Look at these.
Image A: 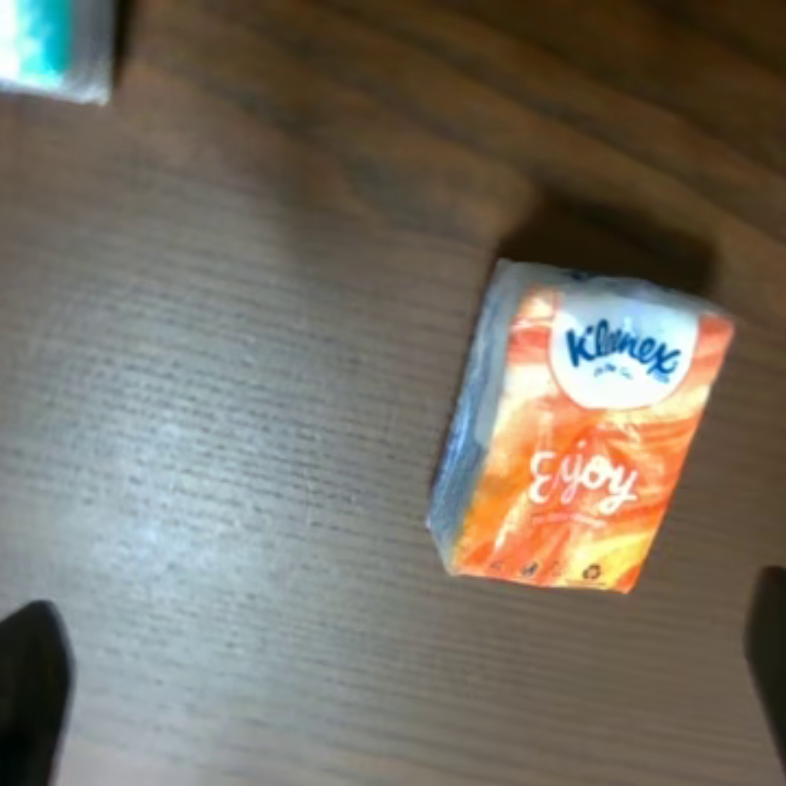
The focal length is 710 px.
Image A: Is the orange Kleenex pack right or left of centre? right
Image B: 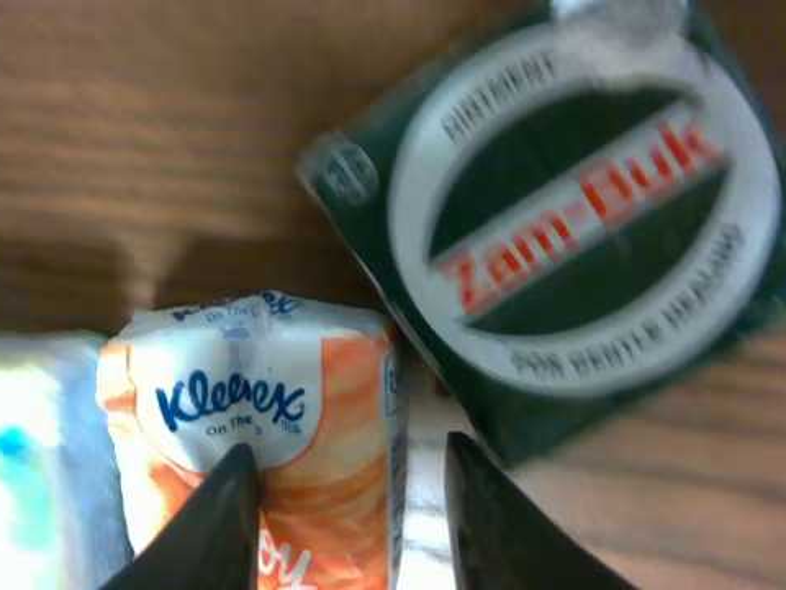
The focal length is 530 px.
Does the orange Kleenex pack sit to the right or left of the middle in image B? left
